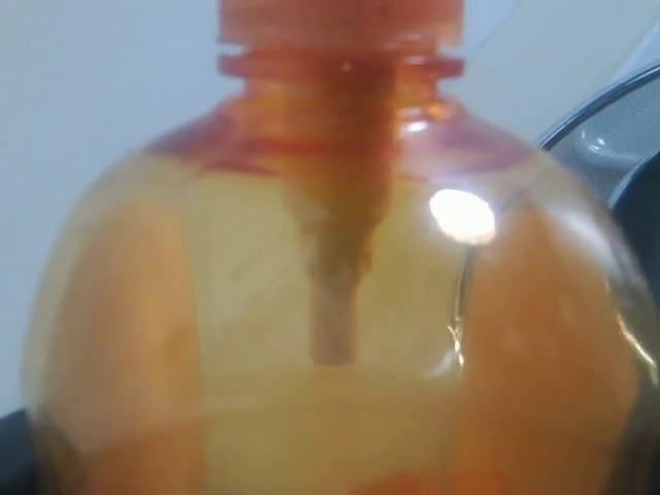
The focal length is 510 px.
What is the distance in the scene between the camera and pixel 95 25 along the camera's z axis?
0.895 feet

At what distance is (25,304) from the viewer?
283 mm

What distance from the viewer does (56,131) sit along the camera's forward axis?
10.86 inches

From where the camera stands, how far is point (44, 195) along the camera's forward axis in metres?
0.280

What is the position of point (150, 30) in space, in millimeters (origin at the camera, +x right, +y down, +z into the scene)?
(-101, -109, 289)

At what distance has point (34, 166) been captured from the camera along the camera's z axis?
0.903 ft

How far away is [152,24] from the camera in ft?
0.948

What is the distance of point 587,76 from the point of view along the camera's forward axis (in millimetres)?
369

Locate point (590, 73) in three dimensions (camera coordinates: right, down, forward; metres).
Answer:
(0.189, -0.109, 0.370)

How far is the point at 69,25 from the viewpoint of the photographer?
26.8 cm

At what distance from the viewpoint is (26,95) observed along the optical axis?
0.266 metres
